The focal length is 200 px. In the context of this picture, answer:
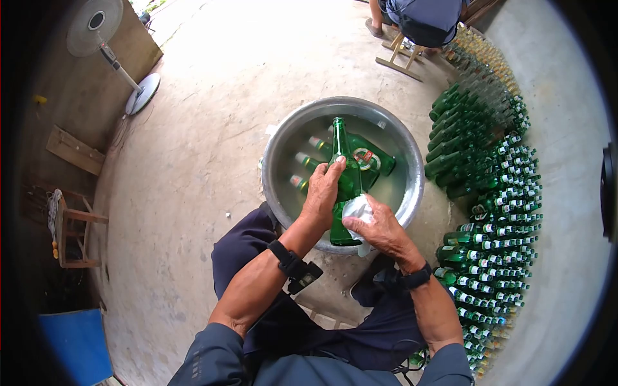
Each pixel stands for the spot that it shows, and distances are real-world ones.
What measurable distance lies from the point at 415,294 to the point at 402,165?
0.419 m

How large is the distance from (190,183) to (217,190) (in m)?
0.167

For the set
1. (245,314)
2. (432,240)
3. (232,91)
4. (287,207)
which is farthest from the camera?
(232,91)

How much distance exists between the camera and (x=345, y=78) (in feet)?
3.141

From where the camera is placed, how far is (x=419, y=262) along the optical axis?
281mm

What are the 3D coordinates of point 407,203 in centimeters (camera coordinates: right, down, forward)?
(26.5, 2.8, 52.4)

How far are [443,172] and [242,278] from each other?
89.7cm

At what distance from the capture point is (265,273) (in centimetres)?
28.5

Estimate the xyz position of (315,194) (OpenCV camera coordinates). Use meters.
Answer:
(0.001, 0.001, 0.331)

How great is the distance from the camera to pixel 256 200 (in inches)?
32.28

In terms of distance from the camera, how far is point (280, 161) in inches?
22.37

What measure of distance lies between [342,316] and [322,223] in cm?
62.3

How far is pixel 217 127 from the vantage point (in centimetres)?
87.8

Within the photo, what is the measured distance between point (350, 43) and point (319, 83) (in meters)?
0.452

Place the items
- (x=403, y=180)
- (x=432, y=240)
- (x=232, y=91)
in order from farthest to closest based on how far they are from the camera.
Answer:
(x=232, y=91), (x=432, y=240), (x=403, y=180)

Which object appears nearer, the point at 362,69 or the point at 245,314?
the point at 245,314

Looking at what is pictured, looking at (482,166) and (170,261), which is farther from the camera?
(170,261)

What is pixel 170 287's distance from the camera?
72.2 centimetres

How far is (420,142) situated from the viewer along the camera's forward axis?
90.0 cm

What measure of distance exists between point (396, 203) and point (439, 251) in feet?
1.431

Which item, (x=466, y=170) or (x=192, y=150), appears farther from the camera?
(x=192, y=150)

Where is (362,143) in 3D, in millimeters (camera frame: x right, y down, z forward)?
(149, -159, 608)

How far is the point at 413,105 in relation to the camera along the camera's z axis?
96.3 cm
